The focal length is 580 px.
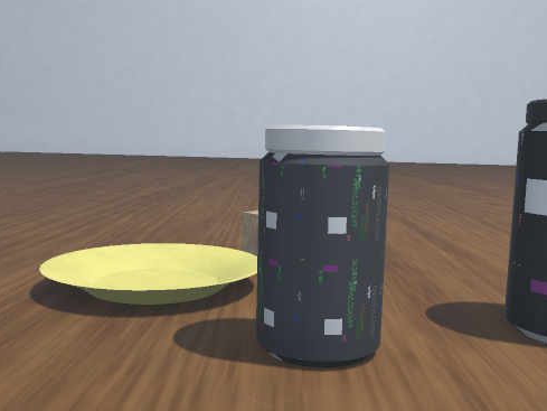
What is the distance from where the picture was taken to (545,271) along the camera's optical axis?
0.355m

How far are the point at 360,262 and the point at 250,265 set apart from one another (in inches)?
7.75

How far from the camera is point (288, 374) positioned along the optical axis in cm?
30.5

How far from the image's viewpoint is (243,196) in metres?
1.260

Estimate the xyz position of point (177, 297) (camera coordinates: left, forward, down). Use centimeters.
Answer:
(7.1, 42.4, 6.8)

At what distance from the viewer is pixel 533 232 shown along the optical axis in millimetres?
361

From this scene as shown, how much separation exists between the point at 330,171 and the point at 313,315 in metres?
0.076

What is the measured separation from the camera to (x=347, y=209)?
11.82 inches

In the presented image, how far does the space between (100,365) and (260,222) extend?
0.382 ft

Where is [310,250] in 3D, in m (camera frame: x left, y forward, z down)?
(-0.019, 0.302, 0.024)

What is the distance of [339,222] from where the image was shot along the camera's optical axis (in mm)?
300

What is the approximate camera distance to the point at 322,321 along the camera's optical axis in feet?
1.003

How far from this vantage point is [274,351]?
318 millimetres
